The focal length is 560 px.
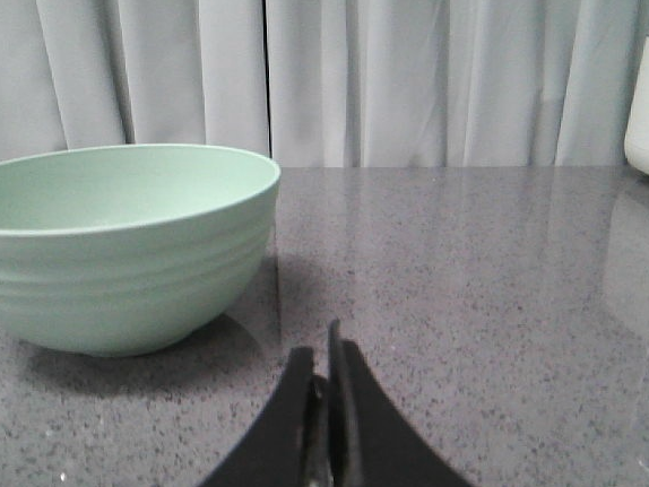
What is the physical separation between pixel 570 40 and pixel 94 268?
0.642 m

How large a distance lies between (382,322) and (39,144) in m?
0.640

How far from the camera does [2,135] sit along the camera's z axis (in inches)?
30.44

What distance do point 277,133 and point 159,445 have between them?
1.839 ft

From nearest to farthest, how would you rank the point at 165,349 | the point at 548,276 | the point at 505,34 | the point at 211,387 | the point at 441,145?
the point at 211,387 → the point at 165,349 → the point at 548,276 → the point at 505,34 → the point at 441,145

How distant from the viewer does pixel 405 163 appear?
74.4 cm

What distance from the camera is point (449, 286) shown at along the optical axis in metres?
0.401

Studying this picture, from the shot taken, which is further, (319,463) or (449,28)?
(449,28)

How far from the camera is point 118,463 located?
0.800ft

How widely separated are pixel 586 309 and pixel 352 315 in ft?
0.499

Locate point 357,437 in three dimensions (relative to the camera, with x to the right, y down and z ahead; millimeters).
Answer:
(5, 27, 78)

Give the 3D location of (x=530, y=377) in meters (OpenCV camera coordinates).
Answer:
(0.109, 0.071, 0.299)

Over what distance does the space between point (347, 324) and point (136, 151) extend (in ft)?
0.674

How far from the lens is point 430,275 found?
41.9 cm

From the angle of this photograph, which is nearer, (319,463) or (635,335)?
(319,463)

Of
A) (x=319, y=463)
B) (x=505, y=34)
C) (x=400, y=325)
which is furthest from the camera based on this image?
(x=505, y=34)

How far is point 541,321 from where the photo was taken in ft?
1.158

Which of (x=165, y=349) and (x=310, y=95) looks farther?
(x=310, y=95)

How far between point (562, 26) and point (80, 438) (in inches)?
26.63

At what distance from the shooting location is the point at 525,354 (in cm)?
31.9

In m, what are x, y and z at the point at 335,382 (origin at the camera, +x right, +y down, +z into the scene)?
(0.002, 0.024, 0.096)

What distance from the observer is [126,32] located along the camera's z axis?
0.712 metres

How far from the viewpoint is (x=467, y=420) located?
0.268 meters
